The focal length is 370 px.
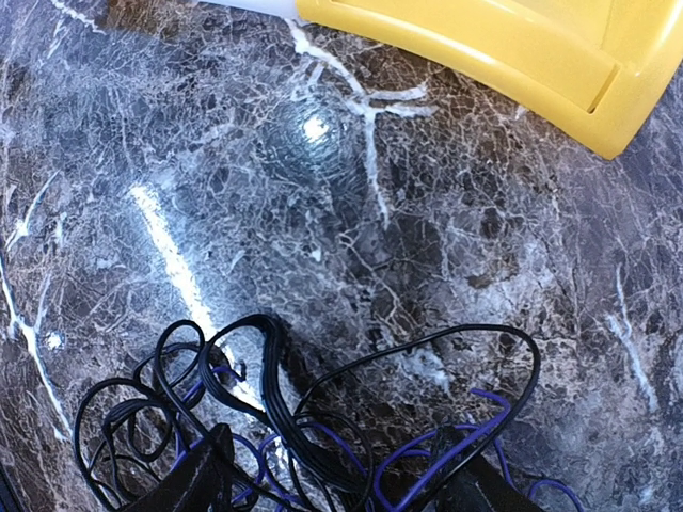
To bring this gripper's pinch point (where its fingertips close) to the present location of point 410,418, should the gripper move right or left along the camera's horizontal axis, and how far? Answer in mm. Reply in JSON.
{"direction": "right", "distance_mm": 27}

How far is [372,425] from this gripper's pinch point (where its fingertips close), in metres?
0.029

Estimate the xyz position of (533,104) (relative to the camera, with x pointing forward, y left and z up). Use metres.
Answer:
(0.092, -0.060, 0.046)

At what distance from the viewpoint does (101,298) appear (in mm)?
149

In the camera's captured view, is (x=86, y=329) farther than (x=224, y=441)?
Yes

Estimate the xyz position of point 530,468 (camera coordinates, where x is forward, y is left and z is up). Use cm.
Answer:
(10.4, -7.2, -7.7)

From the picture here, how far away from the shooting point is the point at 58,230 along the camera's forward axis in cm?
16.2

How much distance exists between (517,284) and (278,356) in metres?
0.086

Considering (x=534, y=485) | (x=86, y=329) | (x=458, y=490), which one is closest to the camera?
(x=458, y=490)

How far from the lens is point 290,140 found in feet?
0.449

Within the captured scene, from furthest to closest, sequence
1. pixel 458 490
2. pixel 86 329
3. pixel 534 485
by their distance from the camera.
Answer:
pixel 86 329, pixel 534 485, pixel 458 490

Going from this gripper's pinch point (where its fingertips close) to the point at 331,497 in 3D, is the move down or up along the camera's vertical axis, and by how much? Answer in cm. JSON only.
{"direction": "down", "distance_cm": 3.8}

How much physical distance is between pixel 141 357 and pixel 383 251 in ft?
0.367

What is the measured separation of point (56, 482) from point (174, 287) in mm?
161

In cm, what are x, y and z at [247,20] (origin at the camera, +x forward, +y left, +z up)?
(15.1, 4.1, 11.6)

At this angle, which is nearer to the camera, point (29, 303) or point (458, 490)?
point (458, 490)

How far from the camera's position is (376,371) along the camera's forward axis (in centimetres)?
12.0

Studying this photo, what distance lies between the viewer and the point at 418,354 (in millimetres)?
118

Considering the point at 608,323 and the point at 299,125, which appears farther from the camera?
the point at 299,125

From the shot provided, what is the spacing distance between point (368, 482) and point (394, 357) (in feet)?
0.149

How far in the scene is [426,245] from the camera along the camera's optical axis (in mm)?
122

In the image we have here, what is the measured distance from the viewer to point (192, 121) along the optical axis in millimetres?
149

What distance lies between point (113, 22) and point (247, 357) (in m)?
0.227

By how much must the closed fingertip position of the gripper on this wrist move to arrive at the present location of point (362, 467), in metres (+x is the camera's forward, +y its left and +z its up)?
(0.023, -0.011, -0.024)

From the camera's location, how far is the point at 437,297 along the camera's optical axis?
119 mm

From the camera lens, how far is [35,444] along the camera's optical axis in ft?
0.503

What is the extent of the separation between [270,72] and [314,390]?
0.428 feet
